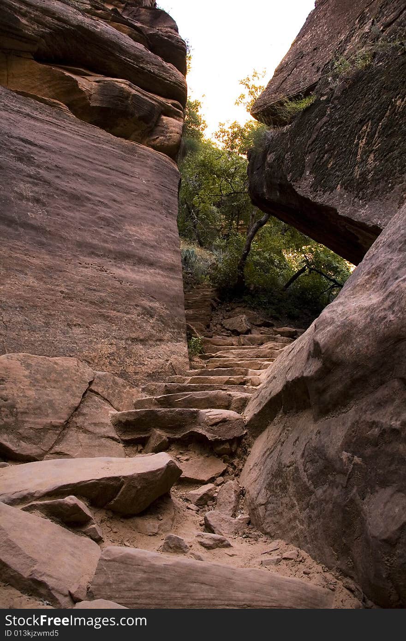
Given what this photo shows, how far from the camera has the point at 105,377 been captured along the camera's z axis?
5.22 meters

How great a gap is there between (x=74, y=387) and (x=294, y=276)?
9.74 metres

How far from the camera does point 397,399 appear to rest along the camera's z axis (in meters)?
2.43

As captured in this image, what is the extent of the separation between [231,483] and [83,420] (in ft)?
5.11

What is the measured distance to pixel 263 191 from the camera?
9.27m

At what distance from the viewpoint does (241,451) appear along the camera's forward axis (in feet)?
13.1

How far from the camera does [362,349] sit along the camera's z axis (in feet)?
8.66

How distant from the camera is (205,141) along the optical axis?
1639 cm

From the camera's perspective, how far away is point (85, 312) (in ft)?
19.2

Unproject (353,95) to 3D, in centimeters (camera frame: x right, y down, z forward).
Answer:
(216, -324, 728)

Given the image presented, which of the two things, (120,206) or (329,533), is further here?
(120,206)

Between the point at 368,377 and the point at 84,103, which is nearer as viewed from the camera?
the point at 368,377

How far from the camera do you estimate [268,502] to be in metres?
3.20

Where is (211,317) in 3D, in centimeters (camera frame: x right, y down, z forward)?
(18, -8, 1098)

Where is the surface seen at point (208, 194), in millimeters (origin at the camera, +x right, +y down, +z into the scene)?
(154, -3359, 13516)

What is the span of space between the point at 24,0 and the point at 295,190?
4.90 metres

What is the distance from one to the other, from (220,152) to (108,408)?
36.3ft

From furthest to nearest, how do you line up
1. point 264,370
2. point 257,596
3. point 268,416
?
point 264,370 → point 268,416 → point 257,596

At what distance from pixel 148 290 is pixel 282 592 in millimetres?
4750

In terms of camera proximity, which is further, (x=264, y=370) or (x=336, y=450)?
(x=264, y=370)

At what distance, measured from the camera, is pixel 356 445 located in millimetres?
2564

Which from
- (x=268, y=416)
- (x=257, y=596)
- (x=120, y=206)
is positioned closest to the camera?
(x=257, y=596)

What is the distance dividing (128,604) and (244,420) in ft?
6.88
